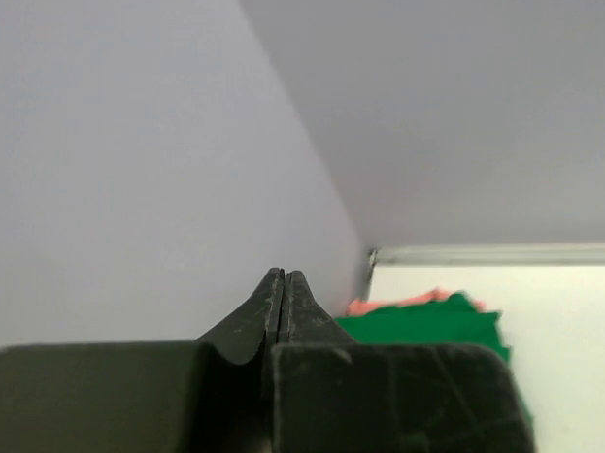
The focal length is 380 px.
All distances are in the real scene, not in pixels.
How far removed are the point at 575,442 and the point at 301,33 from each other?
1.899 feet

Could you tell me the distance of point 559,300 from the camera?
544 millimetres

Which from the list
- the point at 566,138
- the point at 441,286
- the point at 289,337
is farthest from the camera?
the point at 441,286

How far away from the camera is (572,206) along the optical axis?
0.535 m

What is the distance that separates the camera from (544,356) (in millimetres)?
508

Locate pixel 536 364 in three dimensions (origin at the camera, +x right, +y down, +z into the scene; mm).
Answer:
(317, 187, 506)

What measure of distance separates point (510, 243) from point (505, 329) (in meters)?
0.159

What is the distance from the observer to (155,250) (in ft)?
1.032

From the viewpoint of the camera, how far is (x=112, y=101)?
0.929ft

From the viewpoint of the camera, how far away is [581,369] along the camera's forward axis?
48.3cm

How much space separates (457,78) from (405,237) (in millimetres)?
335

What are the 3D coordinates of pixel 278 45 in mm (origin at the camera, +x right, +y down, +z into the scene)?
(-29, -218, 458)

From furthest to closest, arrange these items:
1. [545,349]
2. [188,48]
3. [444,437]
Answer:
[545,349], [188,48], [444,437]

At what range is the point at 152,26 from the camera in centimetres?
31.6

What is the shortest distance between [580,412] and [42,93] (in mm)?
633

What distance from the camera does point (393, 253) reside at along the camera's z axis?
0.723 m

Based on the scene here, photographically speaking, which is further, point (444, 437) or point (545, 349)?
point (545, 349)

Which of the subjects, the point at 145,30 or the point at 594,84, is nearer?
the point at 145,30

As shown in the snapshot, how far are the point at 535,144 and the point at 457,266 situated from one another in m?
0.241

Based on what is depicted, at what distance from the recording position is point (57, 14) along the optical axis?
0.815 ft

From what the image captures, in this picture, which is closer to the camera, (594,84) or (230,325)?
(230,325)

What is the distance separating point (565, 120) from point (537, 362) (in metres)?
0.315

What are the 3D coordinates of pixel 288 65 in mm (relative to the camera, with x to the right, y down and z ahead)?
(-17, -202, 478)
